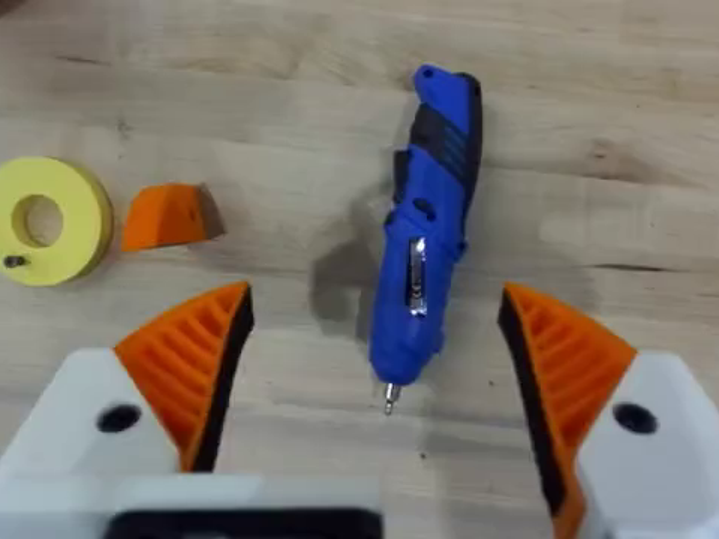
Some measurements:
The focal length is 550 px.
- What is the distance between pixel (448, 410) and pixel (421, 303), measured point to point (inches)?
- Approx. 4 inches.
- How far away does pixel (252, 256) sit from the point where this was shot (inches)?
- Approx. 16 inches.
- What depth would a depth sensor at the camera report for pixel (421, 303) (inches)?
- Approx. 14 inches.
